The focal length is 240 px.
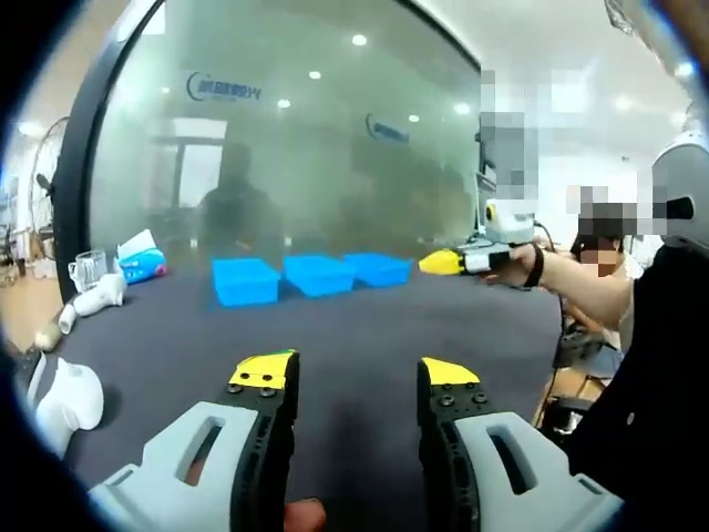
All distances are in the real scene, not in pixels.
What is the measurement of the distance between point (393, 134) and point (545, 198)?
138.4 centimetres

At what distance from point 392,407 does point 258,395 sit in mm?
169

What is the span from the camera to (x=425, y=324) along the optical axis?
1.262ft

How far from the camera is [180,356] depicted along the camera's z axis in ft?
0.660

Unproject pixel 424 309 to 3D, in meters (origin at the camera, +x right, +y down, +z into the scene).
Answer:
(0.125, 0.103, 0.452)

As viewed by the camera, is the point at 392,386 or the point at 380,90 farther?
the point at 380,90

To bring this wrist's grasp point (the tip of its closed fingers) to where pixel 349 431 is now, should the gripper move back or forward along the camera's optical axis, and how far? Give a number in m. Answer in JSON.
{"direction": "forward", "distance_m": 0.033}

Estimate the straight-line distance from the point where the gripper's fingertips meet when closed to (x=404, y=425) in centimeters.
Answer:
11.4

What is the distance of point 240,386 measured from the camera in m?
0.070

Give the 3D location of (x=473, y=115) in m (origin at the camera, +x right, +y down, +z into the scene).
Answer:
(0.727, -0.929, 1.205)

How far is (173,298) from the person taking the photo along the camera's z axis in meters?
0.341

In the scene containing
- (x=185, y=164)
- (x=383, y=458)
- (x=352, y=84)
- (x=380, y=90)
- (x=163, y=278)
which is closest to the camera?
(x=383, y=458)

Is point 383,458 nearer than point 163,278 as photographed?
Yes

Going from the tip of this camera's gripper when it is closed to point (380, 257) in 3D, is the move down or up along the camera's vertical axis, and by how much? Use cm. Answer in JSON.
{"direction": "up", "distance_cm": 5.2}

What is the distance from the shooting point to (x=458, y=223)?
126.5cm

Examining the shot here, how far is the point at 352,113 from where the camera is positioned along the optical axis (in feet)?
2.392

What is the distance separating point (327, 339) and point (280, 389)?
9.77 inches

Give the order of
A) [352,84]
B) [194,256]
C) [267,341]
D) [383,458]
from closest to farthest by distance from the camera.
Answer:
[383,458] → [267,341] → [194,256] → [352,84]

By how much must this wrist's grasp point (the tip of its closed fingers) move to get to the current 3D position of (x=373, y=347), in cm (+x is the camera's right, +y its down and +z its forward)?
(1.8, 7.0, 17.8)

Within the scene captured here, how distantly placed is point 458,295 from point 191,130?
33.07 inches

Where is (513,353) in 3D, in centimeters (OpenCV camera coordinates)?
(23.0, 14.4, 28.3)

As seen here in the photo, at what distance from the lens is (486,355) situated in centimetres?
28.3

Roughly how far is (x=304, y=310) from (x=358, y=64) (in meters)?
0.887

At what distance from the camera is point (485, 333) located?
351 millimetres

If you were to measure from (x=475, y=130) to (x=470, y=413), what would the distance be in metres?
1.643

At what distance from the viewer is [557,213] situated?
4.306 feet
